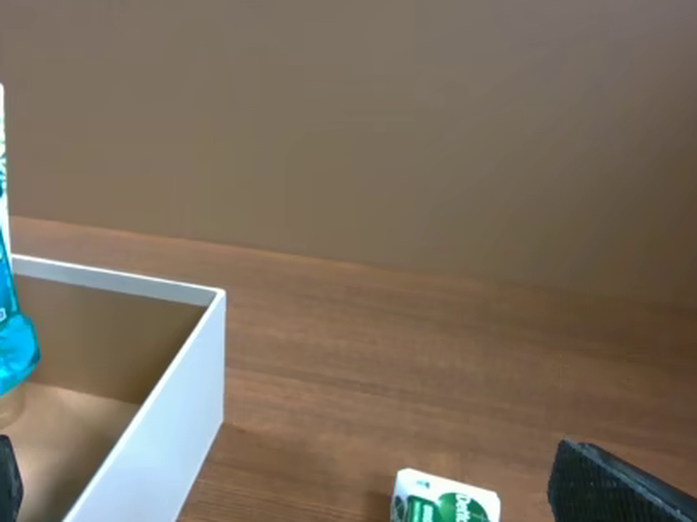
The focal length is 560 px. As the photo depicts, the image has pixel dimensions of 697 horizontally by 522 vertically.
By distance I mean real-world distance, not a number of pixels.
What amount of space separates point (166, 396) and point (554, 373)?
348 mm

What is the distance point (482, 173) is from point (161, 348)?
380 millimetres

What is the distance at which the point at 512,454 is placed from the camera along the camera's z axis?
384 millimetres

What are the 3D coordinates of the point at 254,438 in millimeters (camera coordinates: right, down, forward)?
(-63, 118, 362)

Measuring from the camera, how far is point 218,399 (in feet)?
1.16

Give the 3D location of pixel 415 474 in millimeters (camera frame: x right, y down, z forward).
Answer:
(37, 120, 316)

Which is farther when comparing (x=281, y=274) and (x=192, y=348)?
(x=281, y=274)

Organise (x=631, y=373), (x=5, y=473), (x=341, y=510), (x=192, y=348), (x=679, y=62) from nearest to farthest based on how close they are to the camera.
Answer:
(x=5, y=473)
(x=192, y=348)
(x=341, y=510)
(x=631, y=373)
(x=679, y=62)

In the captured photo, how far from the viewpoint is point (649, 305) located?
624 millimetres

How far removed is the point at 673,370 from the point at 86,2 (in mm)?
658

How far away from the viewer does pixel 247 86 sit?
566 mm

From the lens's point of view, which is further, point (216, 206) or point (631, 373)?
point (216, 206)

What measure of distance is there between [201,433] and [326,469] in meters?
0.08

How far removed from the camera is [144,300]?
33.5 centimetres

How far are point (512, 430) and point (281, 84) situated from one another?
1.268ft

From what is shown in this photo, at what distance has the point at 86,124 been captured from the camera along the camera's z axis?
59.6 centimetres

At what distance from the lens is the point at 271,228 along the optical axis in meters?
0.63

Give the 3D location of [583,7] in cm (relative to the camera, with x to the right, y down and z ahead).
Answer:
(20.9, -22.8, 51.7)

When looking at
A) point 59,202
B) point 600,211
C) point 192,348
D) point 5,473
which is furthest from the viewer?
point 59,202

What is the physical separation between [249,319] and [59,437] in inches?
7.77

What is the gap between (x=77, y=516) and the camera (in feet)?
0.58

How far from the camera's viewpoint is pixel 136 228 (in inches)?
25.43

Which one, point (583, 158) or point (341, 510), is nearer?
point (341, 510)
